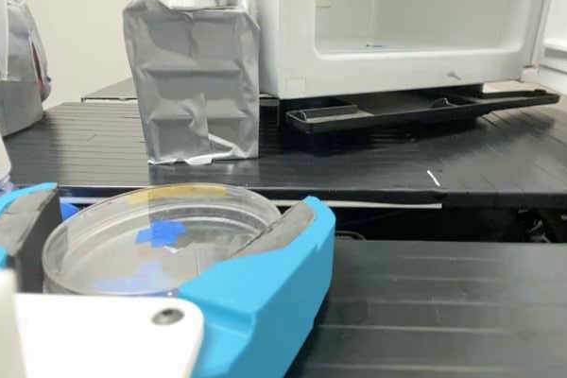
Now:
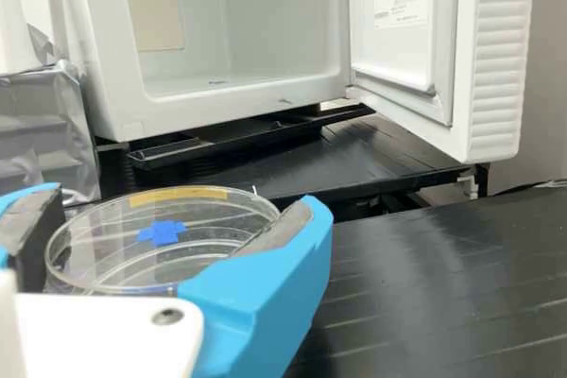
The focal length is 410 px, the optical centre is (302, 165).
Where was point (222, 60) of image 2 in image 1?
[367, 24]
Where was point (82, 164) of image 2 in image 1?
[246, 117]
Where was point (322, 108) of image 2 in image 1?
[485, 90]
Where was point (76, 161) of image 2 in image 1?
[241, 112]
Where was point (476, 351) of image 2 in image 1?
out of view
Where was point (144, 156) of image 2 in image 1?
[306, 117]
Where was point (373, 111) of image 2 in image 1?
[554, 101]
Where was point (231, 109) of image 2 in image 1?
[396, 77]
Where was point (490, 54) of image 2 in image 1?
out of view
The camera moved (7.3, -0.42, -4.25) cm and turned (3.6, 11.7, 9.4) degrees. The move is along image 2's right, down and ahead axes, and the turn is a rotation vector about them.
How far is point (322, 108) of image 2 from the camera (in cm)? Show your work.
Same point in image 1: (485, 90)
Lens distortion: small
Without the rotation = (485, 90) rotated by (-3.6, -11.7, -9.4) degrees = (379, 100)
Disparity in x = 379 - 322 = 57 px
Pixels from centre = 379 - 302 = 77 px
Depth = (focal length * move right - pixels from centre * move ahead) / disparity = (410 * 7.3 - 77 * (-4.25)) / 57 = (2993 - (-327.25)) / 57 = 3320.25 / 57 = 58.2 cm
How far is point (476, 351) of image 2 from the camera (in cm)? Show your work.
Same point in image 1: out of view, so can't triangulate
Depth: about 15.6 cm
